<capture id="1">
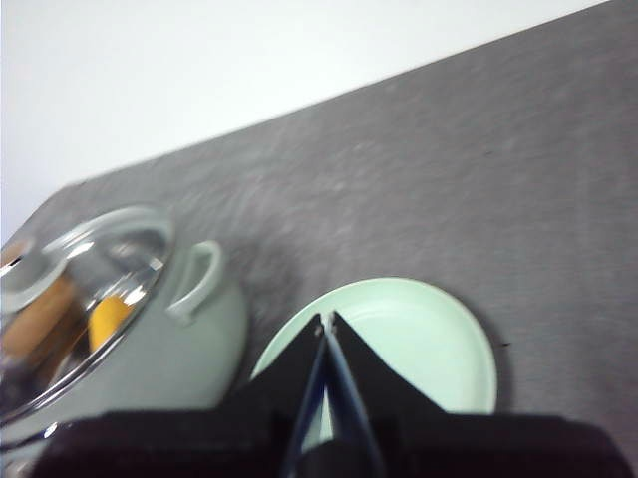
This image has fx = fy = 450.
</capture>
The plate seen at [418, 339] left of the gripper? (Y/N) N
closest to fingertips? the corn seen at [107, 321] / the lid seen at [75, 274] the corn
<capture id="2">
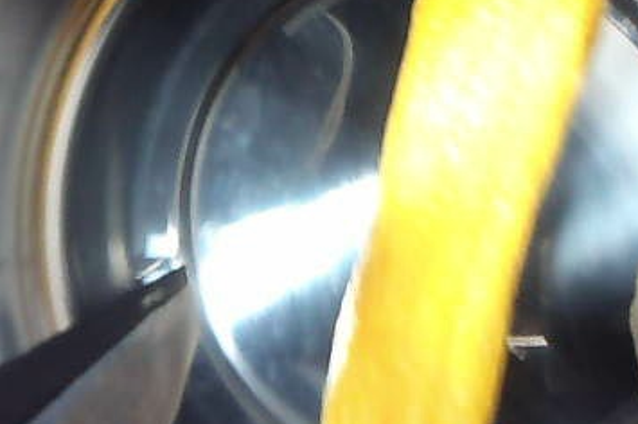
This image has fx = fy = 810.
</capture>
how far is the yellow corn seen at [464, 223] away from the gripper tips ~0.8 inches
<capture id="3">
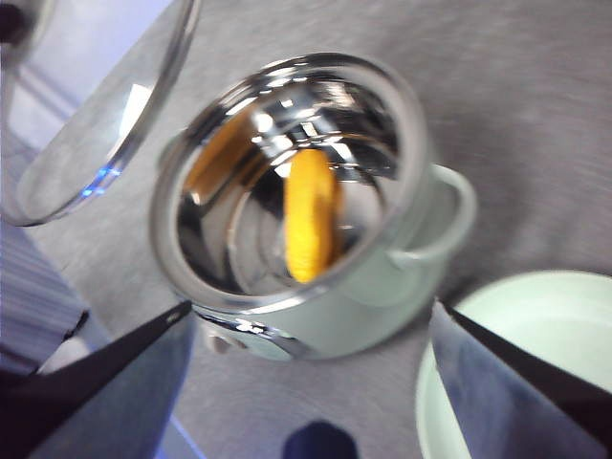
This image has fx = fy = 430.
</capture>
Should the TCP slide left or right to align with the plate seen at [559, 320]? right
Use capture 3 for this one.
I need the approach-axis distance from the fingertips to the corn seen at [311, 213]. ~9.0 inches
